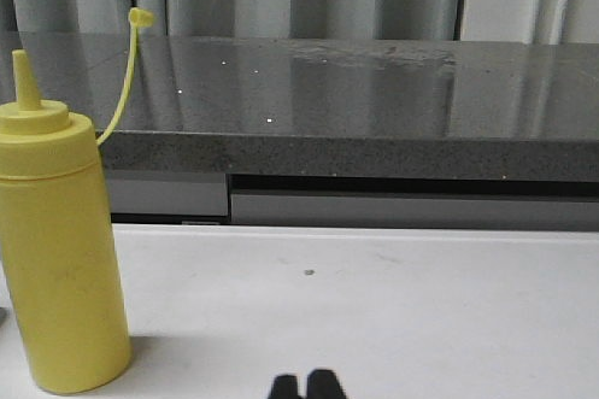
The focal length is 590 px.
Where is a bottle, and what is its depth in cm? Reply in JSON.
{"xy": [40, 172], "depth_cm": 30.7}
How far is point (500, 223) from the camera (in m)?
0.600
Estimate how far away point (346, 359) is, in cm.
40.9
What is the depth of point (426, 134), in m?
0.557
